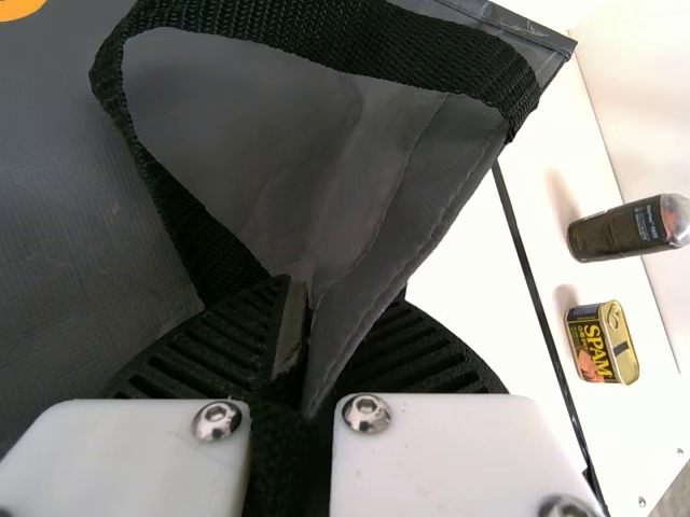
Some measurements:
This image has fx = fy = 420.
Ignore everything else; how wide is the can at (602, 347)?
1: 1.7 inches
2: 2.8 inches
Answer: 2
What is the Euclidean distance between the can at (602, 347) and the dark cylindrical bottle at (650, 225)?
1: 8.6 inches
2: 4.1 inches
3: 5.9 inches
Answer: 3
